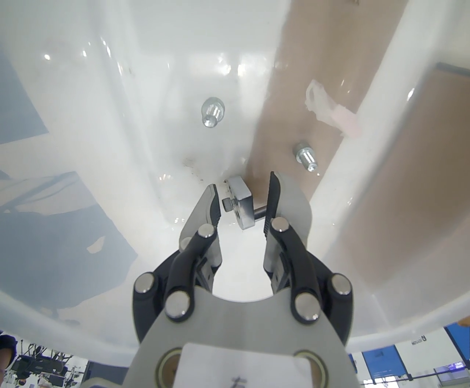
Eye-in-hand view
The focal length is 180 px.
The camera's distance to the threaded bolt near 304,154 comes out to twelve centimetres.
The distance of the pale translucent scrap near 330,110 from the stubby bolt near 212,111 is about seven centimetres.
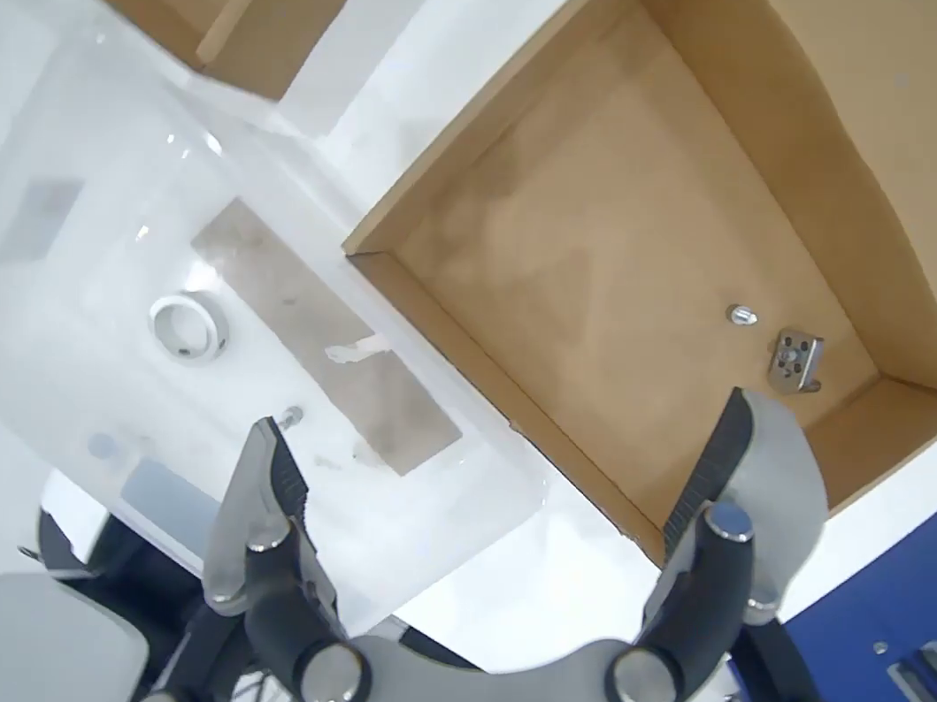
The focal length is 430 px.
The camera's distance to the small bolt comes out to twenty-eight centimetres.
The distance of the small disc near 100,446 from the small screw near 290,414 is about eleven centimetres.
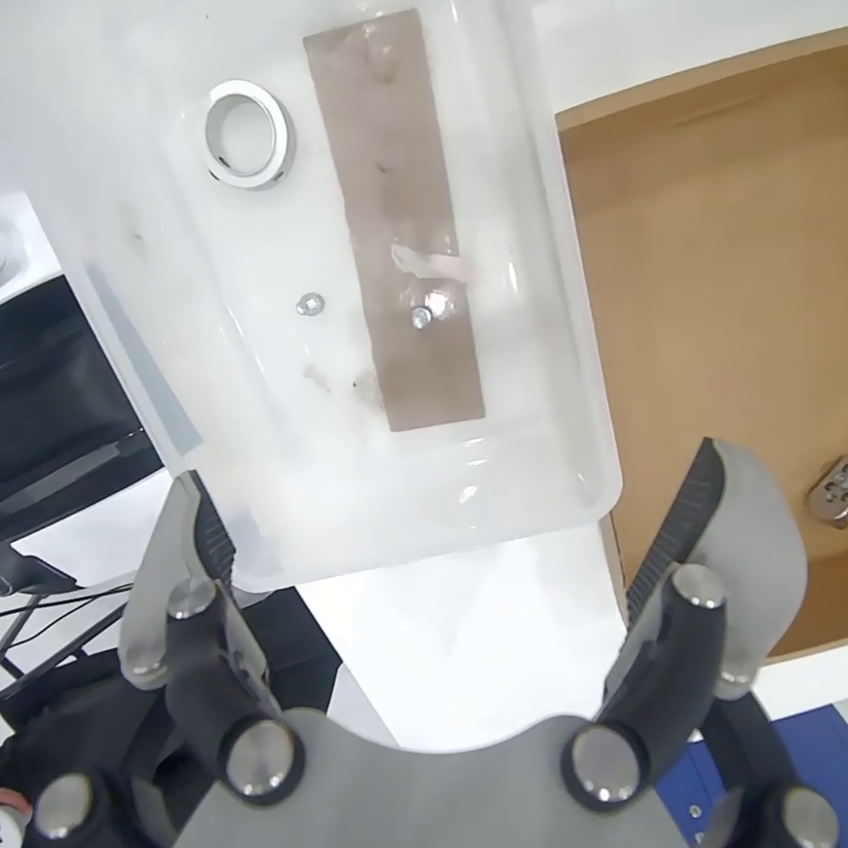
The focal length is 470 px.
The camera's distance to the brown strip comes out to twenty-five centimetres.
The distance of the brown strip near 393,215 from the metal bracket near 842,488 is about thirty-two centimetres.
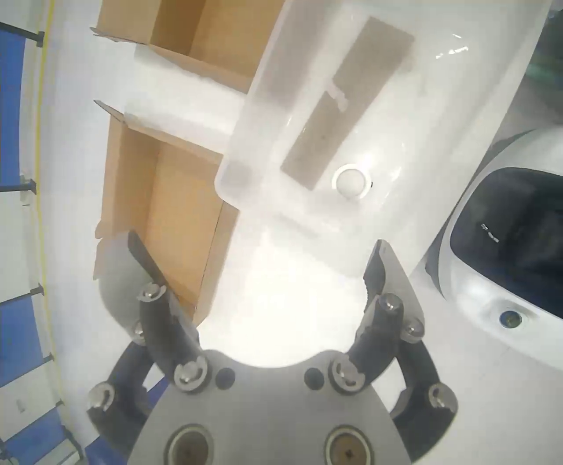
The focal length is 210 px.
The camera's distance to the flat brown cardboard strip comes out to twenty-six centimetres.
